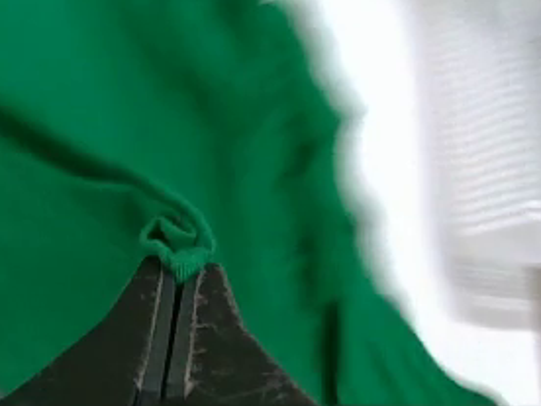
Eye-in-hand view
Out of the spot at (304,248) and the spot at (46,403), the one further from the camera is the spot at (304,248).
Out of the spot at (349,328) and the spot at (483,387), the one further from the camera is the spot at (483,387).
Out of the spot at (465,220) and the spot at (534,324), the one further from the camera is the spot at (534,324).
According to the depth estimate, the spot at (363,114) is 65.4 cm from the camera.
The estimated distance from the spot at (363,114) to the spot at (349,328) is 19.6 cm.
